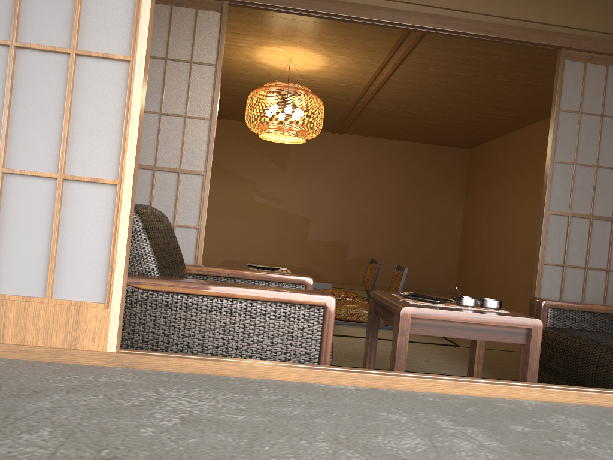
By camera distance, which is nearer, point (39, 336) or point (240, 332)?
point (39, 336)

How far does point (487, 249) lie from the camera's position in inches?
314

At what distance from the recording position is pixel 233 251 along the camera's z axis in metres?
8.78

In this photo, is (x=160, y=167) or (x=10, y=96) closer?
(x=10, y=96)

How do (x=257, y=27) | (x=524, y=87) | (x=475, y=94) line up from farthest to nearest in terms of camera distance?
(x=475, y=94), (x=524, y=87), (x=257, y=27)

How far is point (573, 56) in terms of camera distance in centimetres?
305

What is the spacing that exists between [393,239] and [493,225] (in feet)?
5.71

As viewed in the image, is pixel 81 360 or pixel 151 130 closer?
pixel 81 360

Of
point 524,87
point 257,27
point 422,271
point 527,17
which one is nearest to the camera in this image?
point 527,17

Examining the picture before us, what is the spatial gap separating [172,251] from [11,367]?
1.06m

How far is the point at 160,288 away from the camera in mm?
1716

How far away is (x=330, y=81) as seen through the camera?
6.02 metres

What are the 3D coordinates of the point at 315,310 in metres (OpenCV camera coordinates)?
(0.03, 0.23, 1.76)

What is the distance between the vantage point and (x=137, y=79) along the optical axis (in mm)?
1213

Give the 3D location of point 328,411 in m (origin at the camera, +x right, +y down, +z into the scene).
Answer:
(0.04, 0.34, 1.05)

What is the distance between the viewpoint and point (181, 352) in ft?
5.66

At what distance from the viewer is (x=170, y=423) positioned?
90 cm

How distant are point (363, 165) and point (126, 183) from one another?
7.93 meters

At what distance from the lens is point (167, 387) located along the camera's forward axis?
3.61ft

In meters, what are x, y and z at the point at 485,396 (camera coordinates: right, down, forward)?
(0.43, 0.38, 1.29)

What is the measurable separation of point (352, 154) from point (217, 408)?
8.18m

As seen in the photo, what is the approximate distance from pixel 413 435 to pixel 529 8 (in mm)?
2913

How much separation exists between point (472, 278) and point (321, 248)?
2.48 metres
